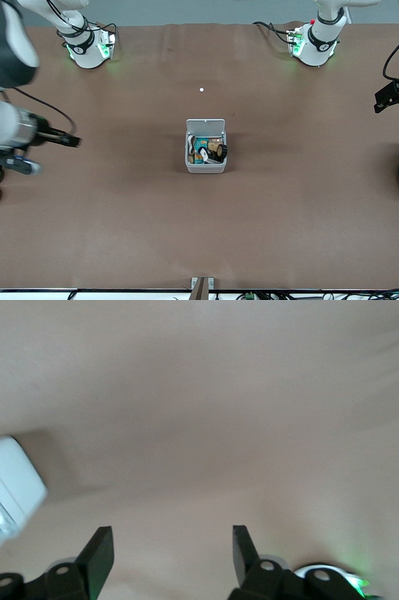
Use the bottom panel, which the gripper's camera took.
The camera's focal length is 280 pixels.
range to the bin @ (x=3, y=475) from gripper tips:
43.9 cm.
